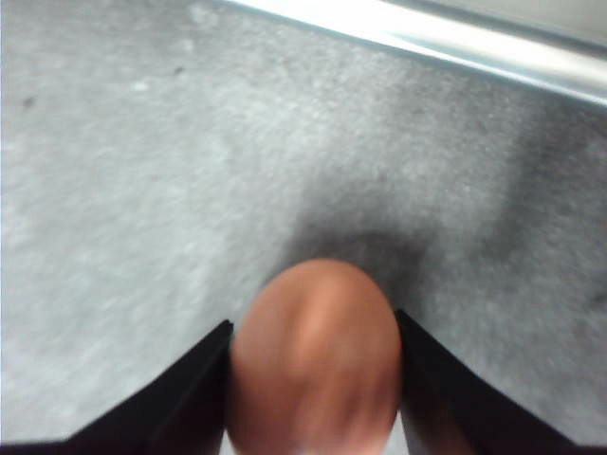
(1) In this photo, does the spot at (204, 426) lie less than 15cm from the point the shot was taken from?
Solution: yes
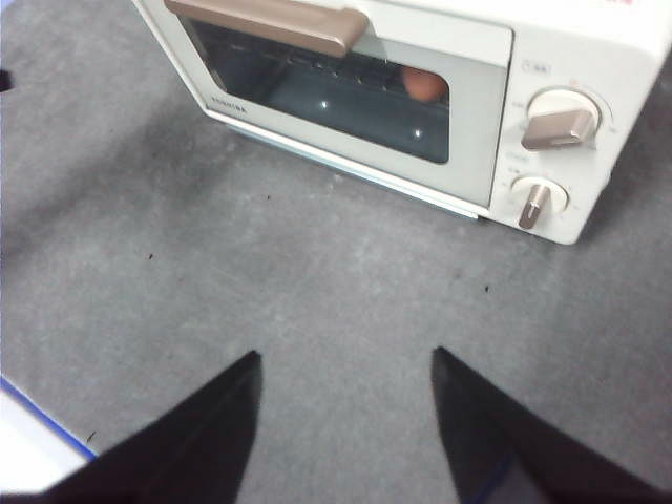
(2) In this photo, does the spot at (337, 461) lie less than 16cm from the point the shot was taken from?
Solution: no
